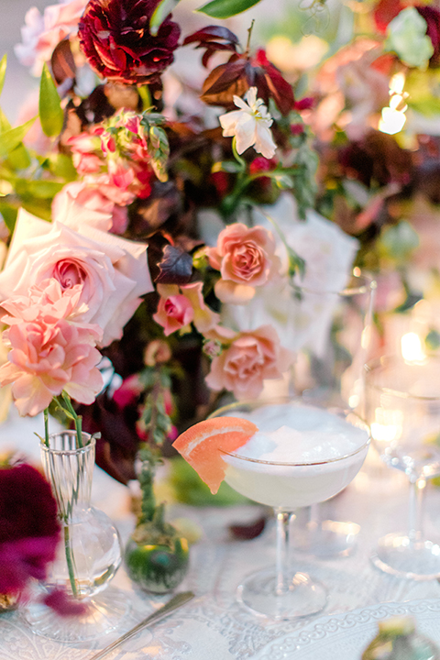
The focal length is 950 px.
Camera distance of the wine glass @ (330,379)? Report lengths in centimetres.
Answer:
Looks like 75.6 cm.
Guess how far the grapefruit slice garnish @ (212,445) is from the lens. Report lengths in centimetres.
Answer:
Somewhere near 58.9 cm.
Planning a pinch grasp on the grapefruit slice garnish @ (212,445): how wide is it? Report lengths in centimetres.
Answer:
I'd put it at 4.4 cm.
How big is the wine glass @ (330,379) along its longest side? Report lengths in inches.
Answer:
Roughly 8.6 in at its longest.
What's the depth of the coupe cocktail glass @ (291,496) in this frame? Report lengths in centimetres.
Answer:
I'd estimate 59.5 cm.
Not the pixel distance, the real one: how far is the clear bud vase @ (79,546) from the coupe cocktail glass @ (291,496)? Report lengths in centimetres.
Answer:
The distance is about 13.6 cm.
